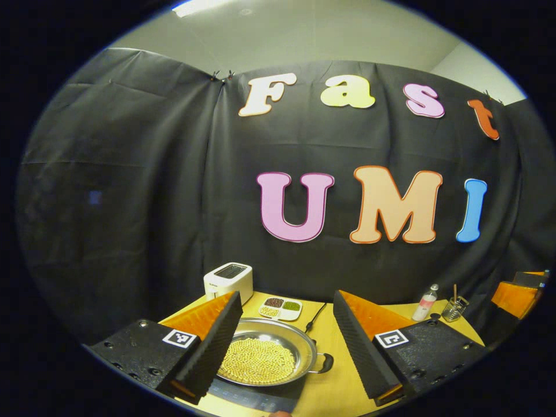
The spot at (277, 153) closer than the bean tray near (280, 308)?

No

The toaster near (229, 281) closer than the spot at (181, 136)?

Yes

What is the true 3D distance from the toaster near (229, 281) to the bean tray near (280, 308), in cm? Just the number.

23.2

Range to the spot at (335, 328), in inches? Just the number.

18.6

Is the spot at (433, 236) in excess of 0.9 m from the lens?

No

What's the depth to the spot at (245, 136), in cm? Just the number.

75.8

